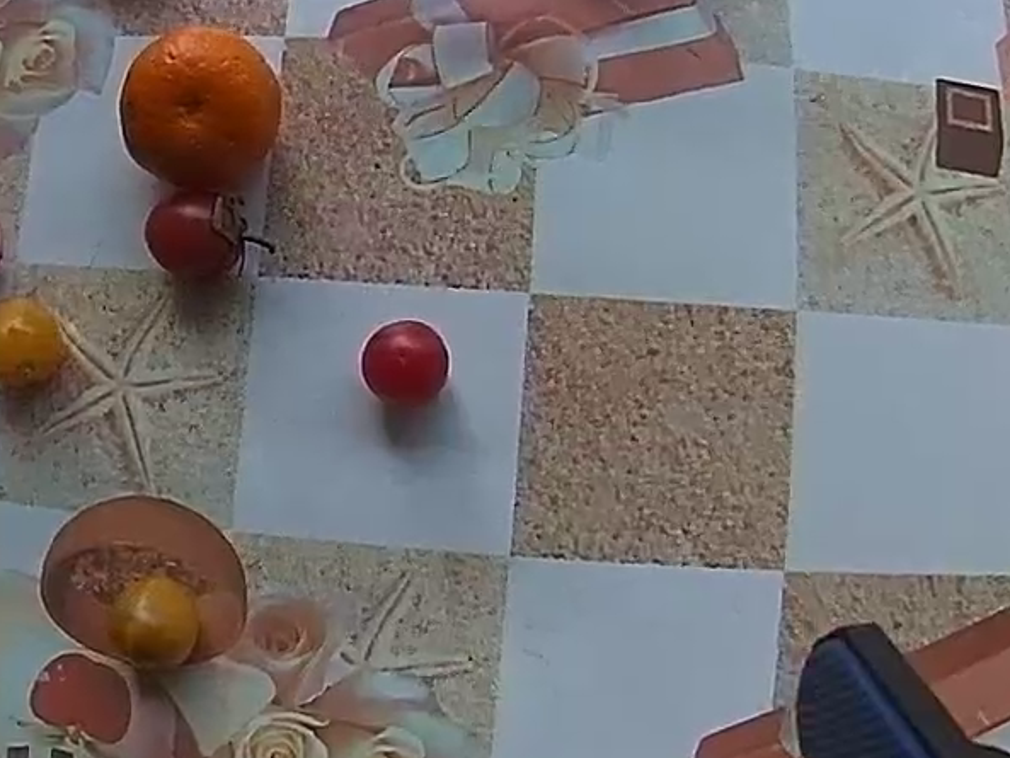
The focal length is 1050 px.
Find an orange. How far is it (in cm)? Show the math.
Pixel: (205, 101)
Opposite edges: (127, 70), (272, 142)
Span in the image = √((272 - 127)² + (142 - 70)²) = 162 px
Real span ≈ 3.8 cm
Distance from the camera = focal length × real span / span in the image = 1050 × 3.8 / 162 = 24.6 cm
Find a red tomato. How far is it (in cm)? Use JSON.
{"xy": [402, 363], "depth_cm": 23.5}
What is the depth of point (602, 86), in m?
0.254
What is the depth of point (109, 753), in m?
0.239
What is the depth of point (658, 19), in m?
0.254
